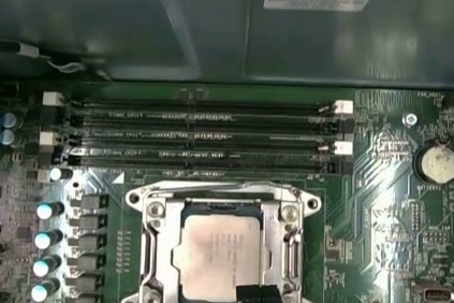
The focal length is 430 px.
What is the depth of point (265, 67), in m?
0.203
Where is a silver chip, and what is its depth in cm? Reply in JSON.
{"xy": [218, 258], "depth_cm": 21.5}
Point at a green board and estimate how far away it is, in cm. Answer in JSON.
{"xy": [397, 229], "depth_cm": 22.5}
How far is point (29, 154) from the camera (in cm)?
22.8
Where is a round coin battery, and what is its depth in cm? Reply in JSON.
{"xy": [437, 161], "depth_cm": 22.2}
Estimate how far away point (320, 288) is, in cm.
22.1
